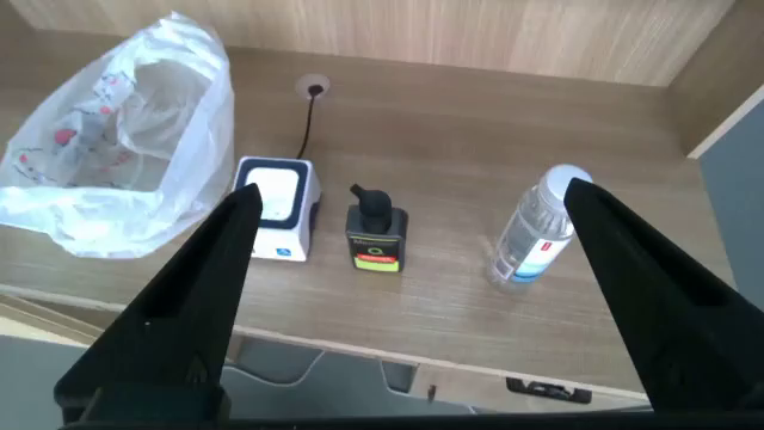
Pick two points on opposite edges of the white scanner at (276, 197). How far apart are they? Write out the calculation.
Actual size ≈ 12.1 cm
Edges: (273, 258), (279, 159)
Size in pixels = √((279 - 273)² + (258 - 159)²) = 99 px
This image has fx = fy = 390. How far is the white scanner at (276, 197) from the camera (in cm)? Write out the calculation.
Distance from the camera = focal length · actual size / size in pixels = 390 · 12.1 / 99 = 47.7 cm
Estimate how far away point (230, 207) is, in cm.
10.5
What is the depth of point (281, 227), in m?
0.440
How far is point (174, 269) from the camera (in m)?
0.084
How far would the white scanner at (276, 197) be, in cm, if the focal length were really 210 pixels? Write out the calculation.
Distance from the camera = focal length · actual size / size in pixels = 210 · 12.1 / 99 = 25.7 cm
